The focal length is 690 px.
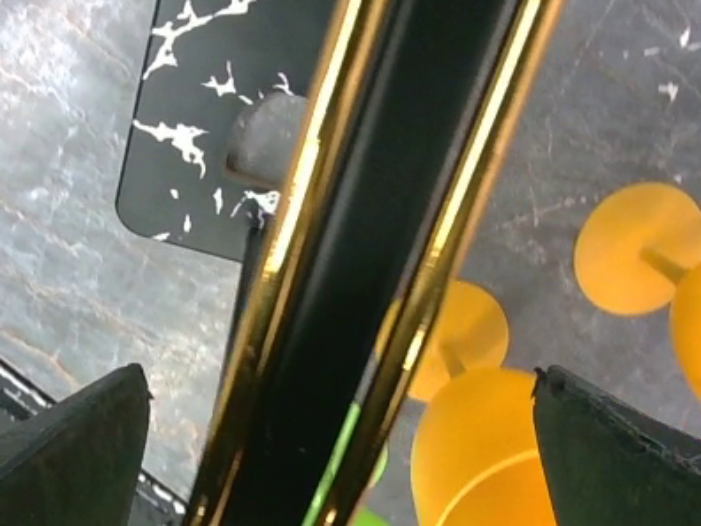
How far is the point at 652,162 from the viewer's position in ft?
1.198

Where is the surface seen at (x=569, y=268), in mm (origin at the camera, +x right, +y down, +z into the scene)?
(120, 3, 379)

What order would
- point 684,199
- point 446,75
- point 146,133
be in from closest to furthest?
point 446,75
point 146,133
point 684,199

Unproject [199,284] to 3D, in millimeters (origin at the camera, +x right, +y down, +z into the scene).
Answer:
(-79, 11, 363)

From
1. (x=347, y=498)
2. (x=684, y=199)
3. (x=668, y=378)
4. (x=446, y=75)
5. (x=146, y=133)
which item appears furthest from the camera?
(x=668, y=378)

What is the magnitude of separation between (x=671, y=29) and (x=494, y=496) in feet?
0.792

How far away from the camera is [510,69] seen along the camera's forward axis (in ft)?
0.321

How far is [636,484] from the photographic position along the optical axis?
9.8cm

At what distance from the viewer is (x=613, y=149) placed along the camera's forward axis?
361 millimetres

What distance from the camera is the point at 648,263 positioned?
0.376m

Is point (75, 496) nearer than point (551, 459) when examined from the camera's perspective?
Yes

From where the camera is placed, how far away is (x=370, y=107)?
0.099 metres

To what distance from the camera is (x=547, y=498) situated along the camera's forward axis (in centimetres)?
30.6

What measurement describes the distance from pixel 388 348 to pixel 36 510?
5.7 cm

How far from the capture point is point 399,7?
0.312 feet

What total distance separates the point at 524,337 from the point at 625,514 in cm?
29.4

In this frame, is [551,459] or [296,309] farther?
[551,459]

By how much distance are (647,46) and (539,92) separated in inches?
2.25

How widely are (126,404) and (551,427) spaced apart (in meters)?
0.085

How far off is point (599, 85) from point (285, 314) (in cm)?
29.3

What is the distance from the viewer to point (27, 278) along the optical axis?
35.4 centimetres

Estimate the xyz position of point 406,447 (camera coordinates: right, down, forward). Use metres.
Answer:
(0.033, 0.109, 0.404)

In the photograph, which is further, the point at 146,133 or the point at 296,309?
the point at 146,133
